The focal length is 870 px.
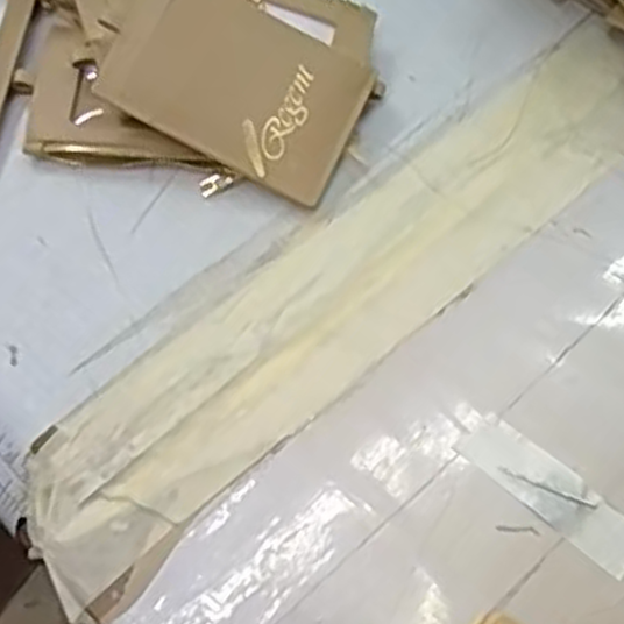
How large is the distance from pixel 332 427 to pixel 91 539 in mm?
108

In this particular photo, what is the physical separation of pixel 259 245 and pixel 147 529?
136 millimetres

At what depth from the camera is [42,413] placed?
36.7 centimetres

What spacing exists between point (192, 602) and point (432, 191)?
21.5 centimetres

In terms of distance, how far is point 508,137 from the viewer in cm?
42.8

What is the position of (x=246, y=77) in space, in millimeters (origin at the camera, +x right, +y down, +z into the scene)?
(-29, -105, 403)

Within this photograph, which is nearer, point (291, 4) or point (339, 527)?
point (339, 527)

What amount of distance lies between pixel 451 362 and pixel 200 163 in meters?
0.149

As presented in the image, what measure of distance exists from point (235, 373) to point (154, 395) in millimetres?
36

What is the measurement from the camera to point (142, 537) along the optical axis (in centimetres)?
35.1

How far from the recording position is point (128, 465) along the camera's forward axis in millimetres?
360

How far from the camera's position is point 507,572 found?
34.5 cm

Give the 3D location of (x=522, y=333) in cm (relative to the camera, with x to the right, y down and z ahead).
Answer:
(9.4, 1.0, 38.7)

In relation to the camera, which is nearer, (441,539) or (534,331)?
(441,539)

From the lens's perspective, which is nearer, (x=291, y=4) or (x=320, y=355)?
(x=320, y=355)

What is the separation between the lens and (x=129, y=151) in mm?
415

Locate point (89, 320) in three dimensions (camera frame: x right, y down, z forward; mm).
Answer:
(-97, 4, 384)

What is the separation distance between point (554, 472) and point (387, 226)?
0.443 ft

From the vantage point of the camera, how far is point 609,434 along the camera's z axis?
367 millimetres

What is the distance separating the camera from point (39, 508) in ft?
1.175

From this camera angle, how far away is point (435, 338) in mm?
386
